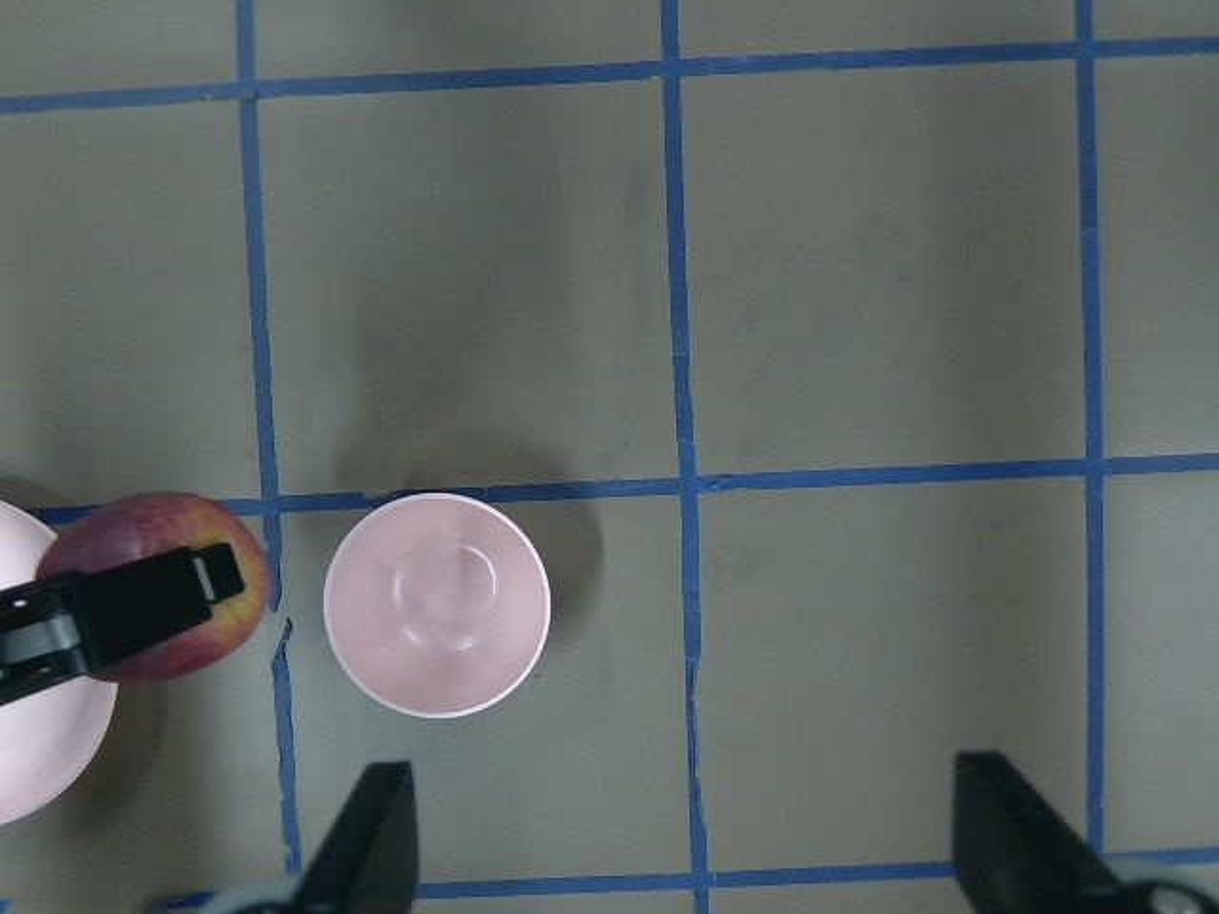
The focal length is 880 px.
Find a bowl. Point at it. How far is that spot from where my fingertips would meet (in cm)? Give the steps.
Where the fingertips would meet: at (679, 778), depth ≈ 16.0 cm
Bowl: at (439, 589), depth ≈ 51.8 cm
Forward = object depth − fingertip depth = 51.8 − 16.0 = 35.8 cm
Right of the fingertips ≈ -11.3 cm
Down from the fingertips ≈ 1.8 cm
Total distance = √(forward² + right² + down²) = √(35.8² + (-11.3)² + 1.8²) = 37.6 cm
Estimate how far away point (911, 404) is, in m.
0.510
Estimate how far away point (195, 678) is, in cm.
52.1
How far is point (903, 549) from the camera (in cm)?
51.5
